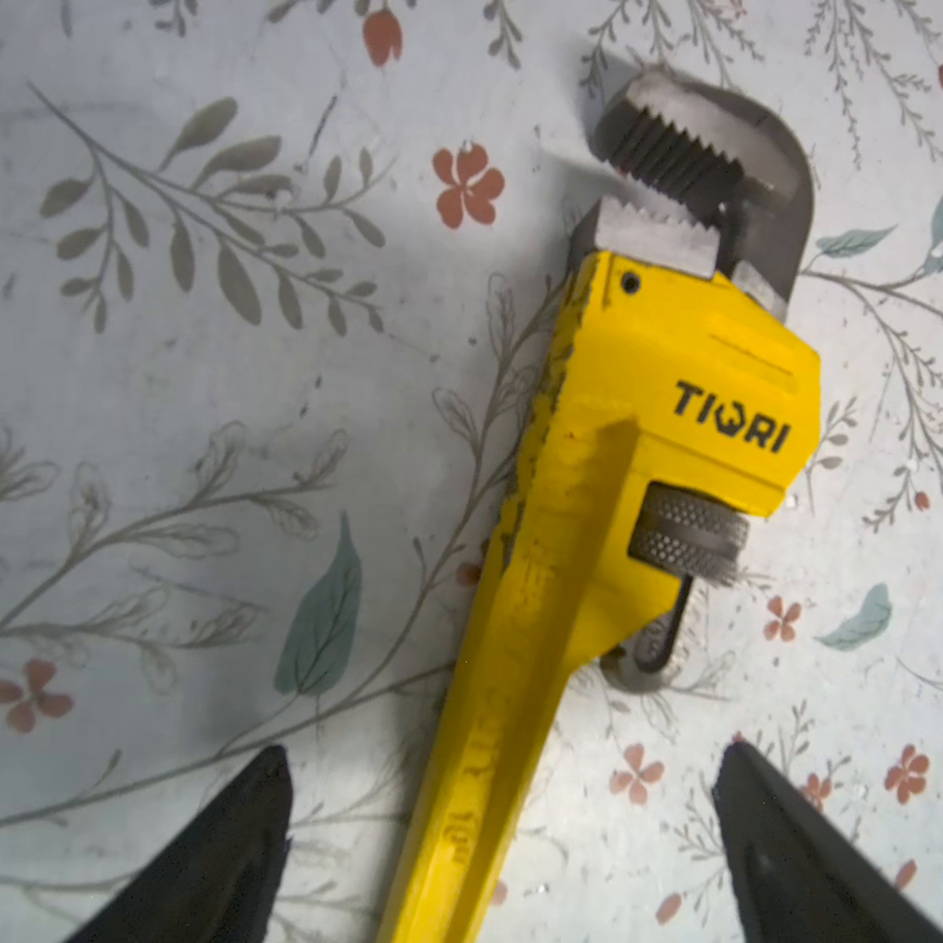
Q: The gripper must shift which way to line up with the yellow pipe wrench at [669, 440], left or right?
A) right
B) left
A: A
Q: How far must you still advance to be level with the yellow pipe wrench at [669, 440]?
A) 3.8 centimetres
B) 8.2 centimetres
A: A
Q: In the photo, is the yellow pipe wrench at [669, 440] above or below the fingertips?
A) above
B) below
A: A
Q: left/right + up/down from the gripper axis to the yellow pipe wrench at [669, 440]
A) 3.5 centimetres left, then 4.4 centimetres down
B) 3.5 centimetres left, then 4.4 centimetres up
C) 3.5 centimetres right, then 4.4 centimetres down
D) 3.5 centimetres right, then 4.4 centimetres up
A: D
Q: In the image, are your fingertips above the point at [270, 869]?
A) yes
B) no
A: A
